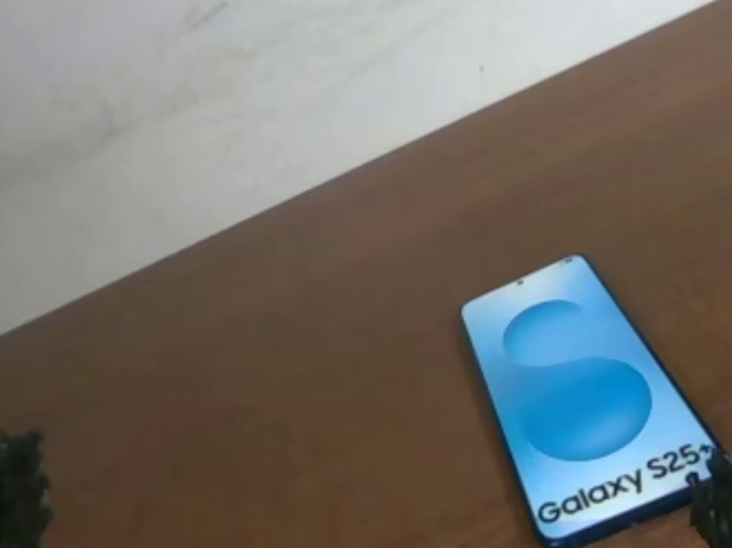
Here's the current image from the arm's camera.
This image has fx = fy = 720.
In the photo, the phone located at x=611, y=440 is found to the right of the gripper.
Along where the gripper points, the separation between its tips and the phone located at x=611, y=440 is 15 centimetres.
